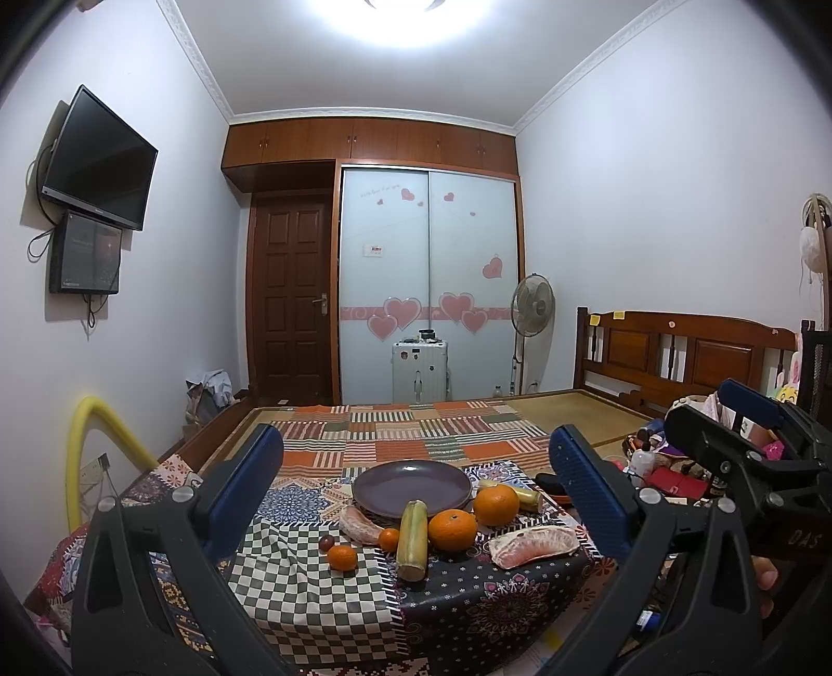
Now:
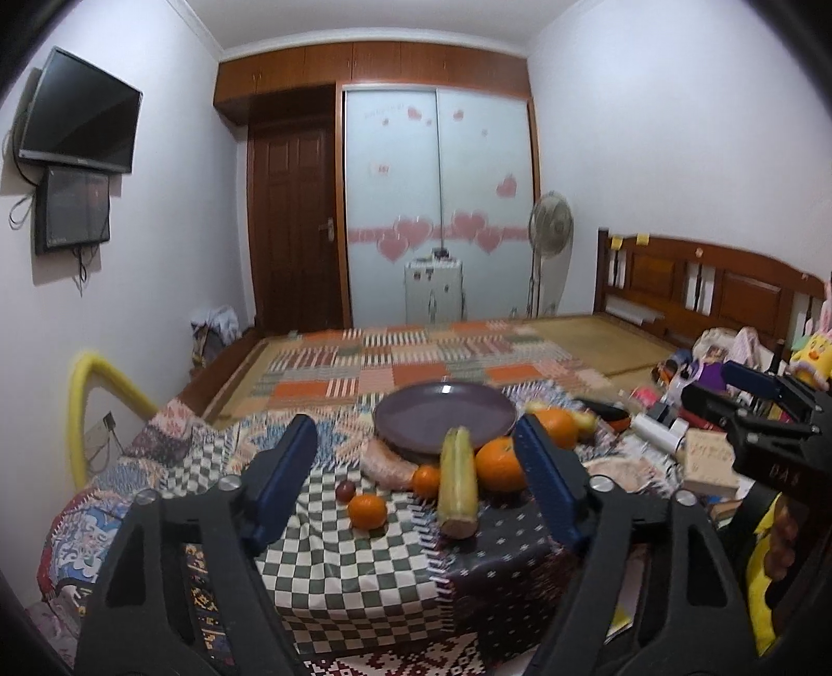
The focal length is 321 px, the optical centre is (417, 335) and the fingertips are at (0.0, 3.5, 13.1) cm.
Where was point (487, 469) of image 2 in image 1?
[437, 532]
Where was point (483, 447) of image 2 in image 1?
[435, 516]
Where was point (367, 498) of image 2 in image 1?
[342, 548]
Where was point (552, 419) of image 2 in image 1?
[497, 495]
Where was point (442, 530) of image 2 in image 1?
[399, 575]
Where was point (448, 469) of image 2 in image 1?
[405, 530]
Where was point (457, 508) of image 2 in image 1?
[409, 558]
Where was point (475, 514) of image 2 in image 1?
[425, 564]
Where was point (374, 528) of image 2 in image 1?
[347, 570]
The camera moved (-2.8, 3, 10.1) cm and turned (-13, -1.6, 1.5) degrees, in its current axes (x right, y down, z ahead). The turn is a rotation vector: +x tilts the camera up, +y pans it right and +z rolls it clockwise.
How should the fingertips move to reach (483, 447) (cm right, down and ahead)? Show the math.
In image 1: (435, 516)
Lens distortion: noticeable, but triangulation still works here
With the camera's turn undone = (435, 516) rotated by (13, 1.6, -1.5) degrees = (445, 429)
Disparity in x = 445 − 483 = -38 px
Pixels from centre = 445 − 417 = 28 px
Depth = (focal length × move right − pixels from centre × move ahead) / disparity = (321 × (-2.8) − 28 × 10.1) / (-38) = (-898.8 − 282.8) / (-38) = -1181.6 / (-38) = 31.1 cm
Right of the camera ≈ 6.8 cm
Down from the camera ≈ 11.7 cm
Offset = (right, down, depth) − fingertips = (6.8, 11.7, 31.1) − (0.0, 3.5, 13.1) = (6.8, 8.2, 18.0) cm
Would the fingertips close on that exact spot? no
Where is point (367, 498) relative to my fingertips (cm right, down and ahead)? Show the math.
In image 1: (342, 548)
Lens distortion: too large to triangulate
Estimated depth ≈ 26.2 cm
Right of the camera ≈ -4.5 cm
Down from the camera ≈ 14.9 cm
Offset = (right, down, depth) − fingertips = (-4.5, 14.9, 26.2) − (0.0, 3.5, 13.1) = (-4.5, 11.4, 13.1) cm
Would the fingertips close on that exact spot? no
